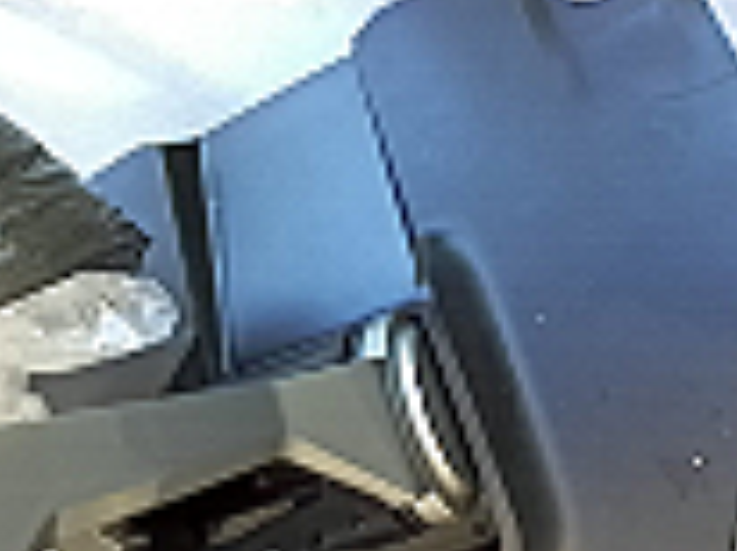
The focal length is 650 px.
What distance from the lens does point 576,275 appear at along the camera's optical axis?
1.315 ft

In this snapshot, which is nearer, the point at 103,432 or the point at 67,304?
the point at 103,432

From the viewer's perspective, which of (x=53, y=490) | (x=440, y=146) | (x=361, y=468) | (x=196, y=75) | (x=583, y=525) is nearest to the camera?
(x=53, y=490)

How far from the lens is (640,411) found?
37.2cm

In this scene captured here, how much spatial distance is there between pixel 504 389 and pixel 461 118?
192mm

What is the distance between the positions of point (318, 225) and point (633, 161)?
0.245 meters

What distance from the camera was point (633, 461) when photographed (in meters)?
0.368

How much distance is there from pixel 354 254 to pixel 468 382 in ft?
0.471

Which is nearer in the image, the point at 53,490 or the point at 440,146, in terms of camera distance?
the point at 53,490

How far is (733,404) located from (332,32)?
0.632 m

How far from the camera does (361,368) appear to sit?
339mm

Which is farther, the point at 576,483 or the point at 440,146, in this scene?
the point at 440,146

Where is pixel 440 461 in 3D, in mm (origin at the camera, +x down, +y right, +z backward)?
(103, 40, -355)

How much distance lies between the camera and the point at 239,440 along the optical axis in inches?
9.12

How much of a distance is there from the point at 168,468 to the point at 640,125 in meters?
0.341

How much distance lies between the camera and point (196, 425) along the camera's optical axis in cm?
22.0

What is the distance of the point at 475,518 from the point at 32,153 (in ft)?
1.018

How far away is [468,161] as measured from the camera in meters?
0.448

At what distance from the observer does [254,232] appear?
0.565 meters

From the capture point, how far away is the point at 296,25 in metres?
0.812

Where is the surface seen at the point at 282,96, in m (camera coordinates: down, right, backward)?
(-0.158, -0.075, -0.577)

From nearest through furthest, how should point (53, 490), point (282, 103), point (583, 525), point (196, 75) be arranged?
point (53, 490), point (583, 525), point (282, 103), point (196, 75)

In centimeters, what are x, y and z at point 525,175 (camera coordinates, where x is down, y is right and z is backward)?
(-6.7, 10.5, -42.7)
